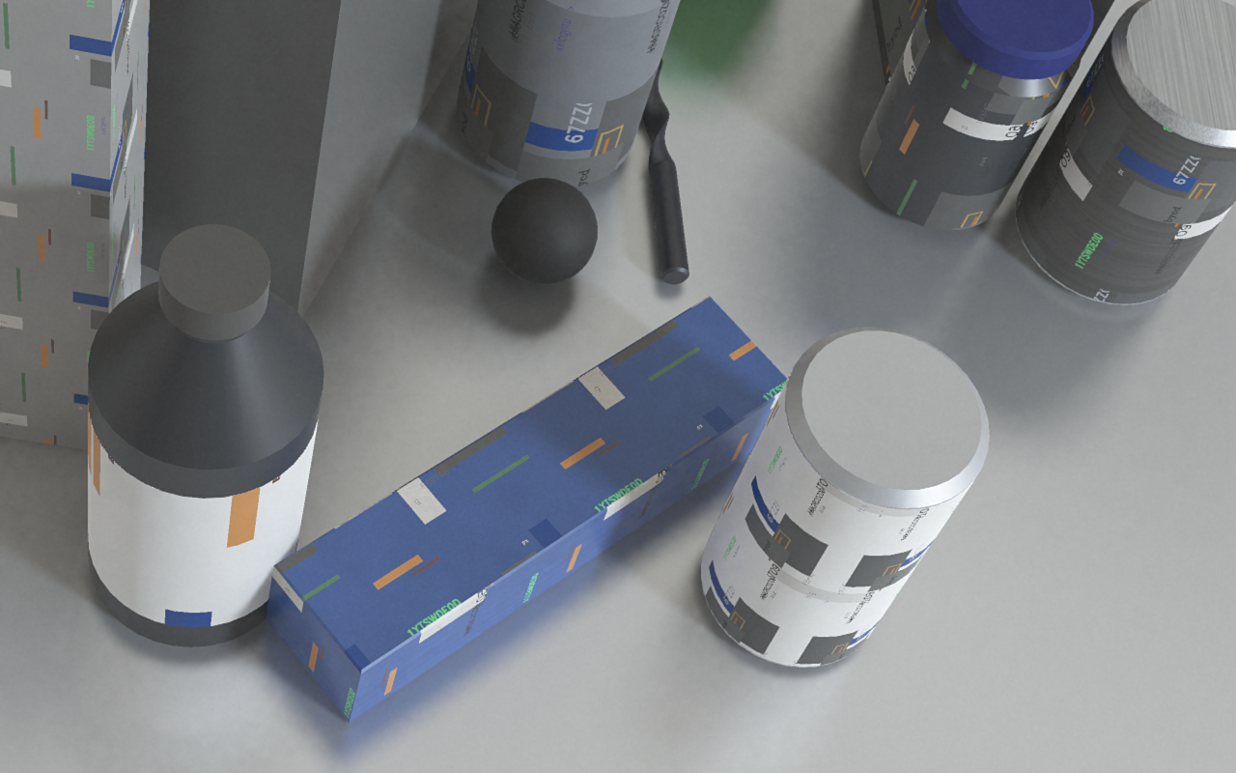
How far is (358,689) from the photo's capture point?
0.690 m

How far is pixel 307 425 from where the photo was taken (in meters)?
0.635

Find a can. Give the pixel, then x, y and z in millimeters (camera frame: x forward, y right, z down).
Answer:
(1138, 156), at (802, 192, -85)

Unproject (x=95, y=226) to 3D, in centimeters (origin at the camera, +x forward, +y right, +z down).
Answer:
(63.8, -15.4, -4.7)

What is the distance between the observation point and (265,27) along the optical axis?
66.5 centimetres

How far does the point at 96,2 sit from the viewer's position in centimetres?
55.8

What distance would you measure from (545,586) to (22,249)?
21.2 cm

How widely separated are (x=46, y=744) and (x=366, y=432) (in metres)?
0.158

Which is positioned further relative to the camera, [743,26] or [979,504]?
[743,26]

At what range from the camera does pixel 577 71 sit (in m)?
0.783

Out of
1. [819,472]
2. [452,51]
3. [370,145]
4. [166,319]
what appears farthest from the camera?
[452,51]

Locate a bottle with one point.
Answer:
[199,442]

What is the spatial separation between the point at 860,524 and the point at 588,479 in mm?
107

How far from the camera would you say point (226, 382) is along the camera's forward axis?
0.609 m

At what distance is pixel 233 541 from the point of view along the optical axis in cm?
65.9

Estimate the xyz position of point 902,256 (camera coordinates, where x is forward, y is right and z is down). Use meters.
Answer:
(0.865, 0.113, -0.052)

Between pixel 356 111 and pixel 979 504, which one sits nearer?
pixel 356 111

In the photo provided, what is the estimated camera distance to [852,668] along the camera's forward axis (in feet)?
2.497

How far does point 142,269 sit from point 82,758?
190 millimetres
